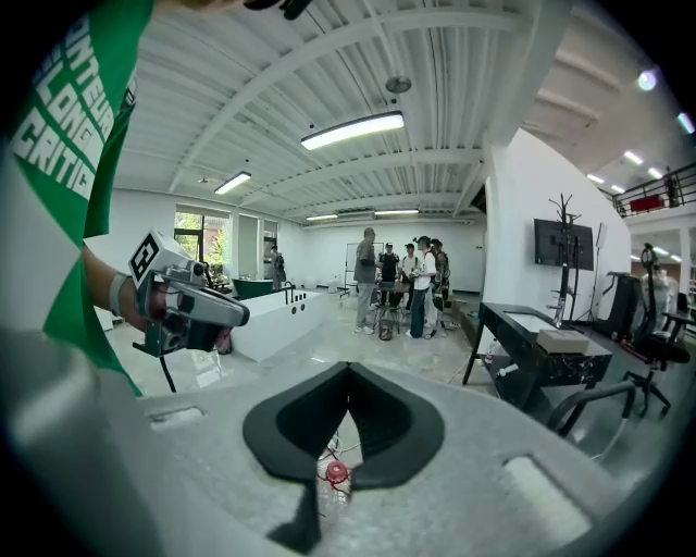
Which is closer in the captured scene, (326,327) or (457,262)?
(326,327)

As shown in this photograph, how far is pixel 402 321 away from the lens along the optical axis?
3.073 m

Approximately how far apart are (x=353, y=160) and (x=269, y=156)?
4.455ft

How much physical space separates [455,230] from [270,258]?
5845 mm

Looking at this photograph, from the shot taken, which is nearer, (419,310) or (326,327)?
(419,310)

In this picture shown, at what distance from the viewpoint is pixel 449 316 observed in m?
3.341

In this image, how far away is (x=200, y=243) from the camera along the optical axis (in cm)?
320.2

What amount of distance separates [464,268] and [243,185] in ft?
20.069

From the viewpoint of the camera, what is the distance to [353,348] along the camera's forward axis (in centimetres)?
208.0

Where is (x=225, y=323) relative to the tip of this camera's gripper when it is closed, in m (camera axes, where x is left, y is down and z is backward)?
(0.129, -0.006, -0.045)

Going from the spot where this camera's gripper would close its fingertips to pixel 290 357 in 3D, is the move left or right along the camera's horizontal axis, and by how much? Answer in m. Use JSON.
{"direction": "left", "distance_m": 0.701}

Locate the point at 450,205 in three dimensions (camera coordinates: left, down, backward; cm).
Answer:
(-263.5, -199.3, -369.8)

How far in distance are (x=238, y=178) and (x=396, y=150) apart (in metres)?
2.499

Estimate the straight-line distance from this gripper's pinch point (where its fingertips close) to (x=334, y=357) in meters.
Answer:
1.961

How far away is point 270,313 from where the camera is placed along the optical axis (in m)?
1.751

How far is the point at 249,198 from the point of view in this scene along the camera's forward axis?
134.67 inches

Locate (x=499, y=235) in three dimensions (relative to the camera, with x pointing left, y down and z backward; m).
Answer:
(-1.667, -0.507, -1.424)

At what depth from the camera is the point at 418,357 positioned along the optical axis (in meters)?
1.861

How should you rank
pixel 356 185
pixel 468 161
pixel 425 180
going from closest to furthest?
pixel 468 161 < pixel 425 180 < pixel 356 185

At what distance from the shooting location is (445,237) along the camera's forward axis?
14.070 ft

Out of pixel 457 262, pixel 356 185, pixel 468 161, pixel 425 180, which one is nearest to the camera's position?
pixel 468 161

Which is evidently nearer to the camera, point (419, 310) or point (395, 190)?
point (419, 310)

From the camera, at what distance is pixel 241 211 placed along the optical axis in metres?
3.935

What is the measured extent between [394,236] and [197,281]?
4999mm

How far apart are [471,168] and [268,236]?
18.246ft

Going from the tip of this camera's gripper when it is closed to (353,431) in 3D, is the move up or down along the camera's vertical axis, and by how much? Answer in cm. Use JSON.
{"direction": "down", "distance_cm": 100.4}

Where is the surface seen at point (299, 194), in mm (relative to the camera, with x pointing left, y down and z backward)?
(1238, -2113, -3634)
